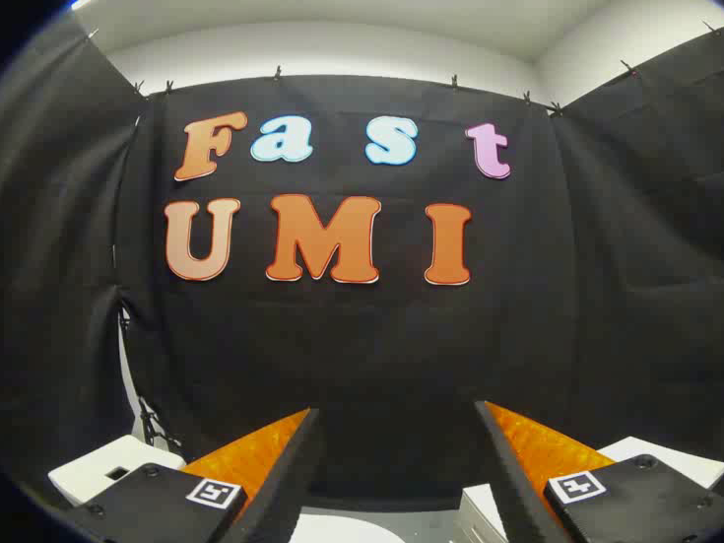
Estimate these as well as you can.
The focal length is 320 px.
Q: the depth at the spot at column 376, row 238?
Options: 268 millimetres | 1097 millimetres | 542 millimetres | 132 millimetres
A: 1097 millimetres
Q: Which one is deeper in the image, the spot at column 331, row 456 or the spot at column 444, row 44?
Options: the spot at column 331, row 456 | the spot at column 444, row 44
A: the spot at column 444, row 44
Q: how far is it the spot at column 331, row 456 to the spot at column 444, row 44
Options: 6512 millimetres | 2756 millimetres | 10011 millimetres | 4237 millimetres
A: 2756 millimetres
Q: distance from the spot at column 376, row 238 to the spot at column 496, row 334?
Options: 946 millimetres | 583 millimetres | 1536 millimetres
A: 583 millimetres
